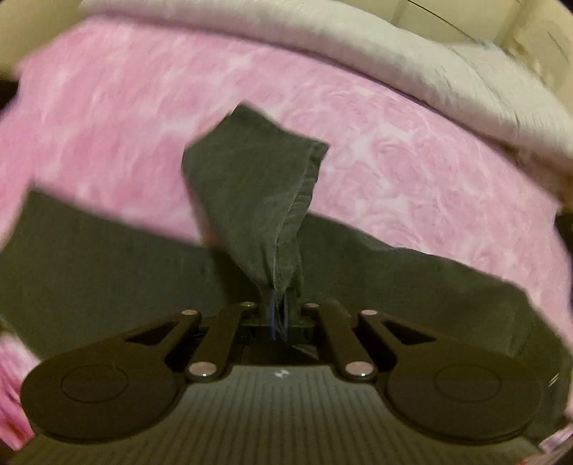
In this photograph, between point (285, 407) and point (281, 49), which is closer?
point (285, 407)

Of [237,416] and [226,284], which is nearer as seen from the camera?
[237,416]

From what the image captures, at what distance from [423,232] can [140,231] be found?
0.337 meters

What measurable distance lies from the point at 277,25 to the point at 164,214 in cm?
52.1

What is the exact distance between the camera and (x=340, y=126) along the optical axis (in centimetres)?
40.1

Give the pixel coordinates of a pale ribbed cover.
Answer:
(394, 54)

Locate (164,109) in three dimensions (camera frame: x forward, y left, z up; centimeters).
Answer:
(34.3, 17.5, 17.7)

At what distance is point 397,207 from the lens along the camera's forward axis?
0.333 meters

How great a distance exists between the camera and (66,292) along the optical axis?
7.01 inches

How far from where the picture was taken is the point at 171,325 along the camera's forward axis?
8.3 cm

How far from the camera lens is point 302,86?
0.448 metres

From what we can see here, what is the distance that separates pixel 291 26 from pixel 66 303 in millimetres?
646

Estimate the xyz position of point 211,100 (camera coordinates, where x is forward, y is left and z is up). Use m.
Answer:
(0.373, 0.110, 0.200)

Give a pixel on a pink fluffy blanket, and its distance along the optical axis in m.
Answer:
(394, 161), 0.386 m

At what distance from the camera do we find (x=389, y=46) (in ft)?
1.582

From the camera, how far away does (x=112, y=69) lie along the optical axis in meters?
0.390

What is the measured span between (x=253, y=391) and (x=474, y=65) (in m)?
0.909

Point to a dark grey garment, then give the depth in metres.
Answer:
[107,257], 0.209 metres

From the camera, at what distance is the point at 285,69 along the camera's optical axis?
1.554 feet

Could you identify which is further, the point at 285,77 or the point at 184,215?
the point at 285,77
